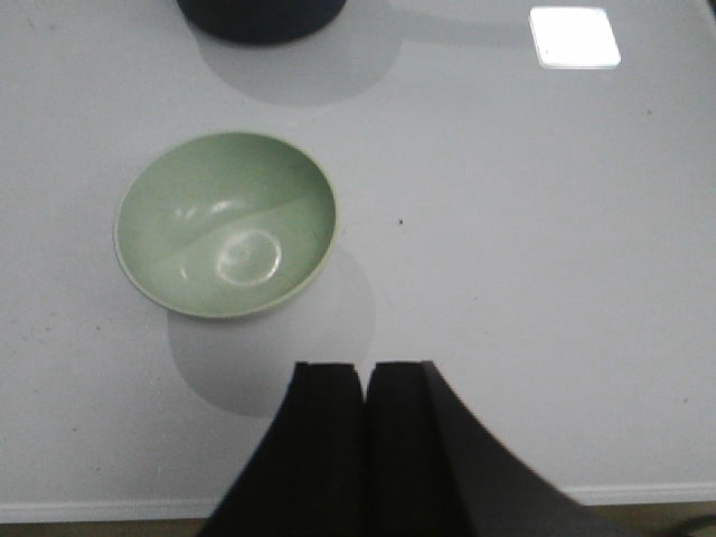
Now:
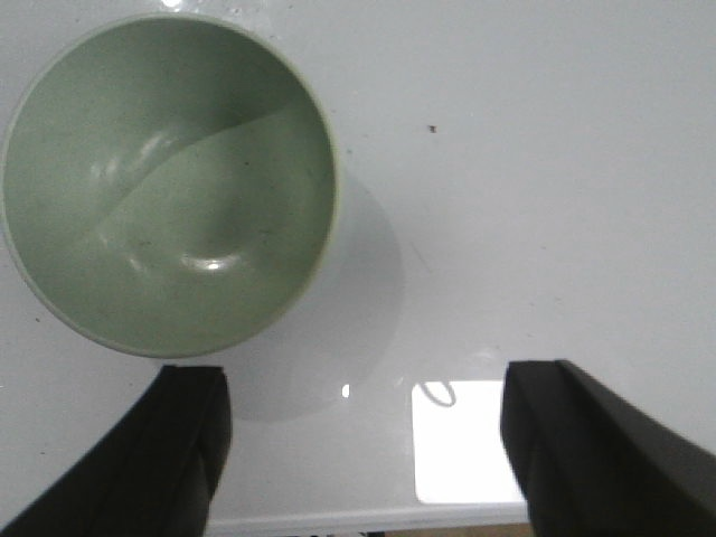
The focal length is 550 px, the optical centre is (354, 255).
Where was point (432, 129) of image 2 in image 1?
[401, 222]
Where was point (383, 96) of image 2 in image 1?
[367, 201]
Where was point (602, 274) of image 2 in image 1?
[516, 320]
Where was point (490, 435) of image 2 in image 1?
hidden
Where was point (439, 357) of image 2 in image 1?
hidden
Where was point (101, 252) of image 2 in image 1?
[164, 276]
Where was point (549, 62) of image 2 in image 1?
[475, 190]
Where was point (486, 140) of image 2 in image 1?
[434, 231]
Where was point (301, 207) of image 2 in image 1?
[307, 258]
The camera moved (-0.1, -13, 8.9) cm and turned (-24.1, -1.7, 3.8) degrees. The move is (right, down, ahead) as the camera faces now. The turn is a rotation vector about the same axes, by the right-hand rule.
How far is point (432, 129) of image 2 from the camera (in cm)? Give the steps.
Match in image 1: (401, 222)
Lens distortion: small
With the camera's turn undone = (401, 222) rotated by (24.1, 1.7, -3.8) degrees = (414, -36)
Parallax in y = -36 − 129 = -165 px
Pixels from centre = -36 − 255 = -291 px
Depth = (focal length × move down − pixels from centre × move ahead) / parallax = (550 × (-13) − (-291) × 8.9) / (-165) = (-7150 − (-2589.9)) / (-165) = -4560.1 / (-165) = 27.6 cm
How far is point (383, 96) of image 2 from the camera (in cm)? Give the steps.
Match in image 1: (367, 201)
Lens distortion: small
With the camera's turn undone = (367, 201) rotated by (24.1, 1.7, -3.8) degrees = (374, -60)
Parallax in y = -60 − 96 = -156 px
Pixels from centre = -60 − 255 = -315 px
Depth = (focal length × move down − pixels from centre × move ahead) / parallax = (550 × (-13) − (-315) × 8.9) / (-156) = (-7150 − (-2803.5)) / (-156) = -4346.5 / (-156) = 27.9 cm
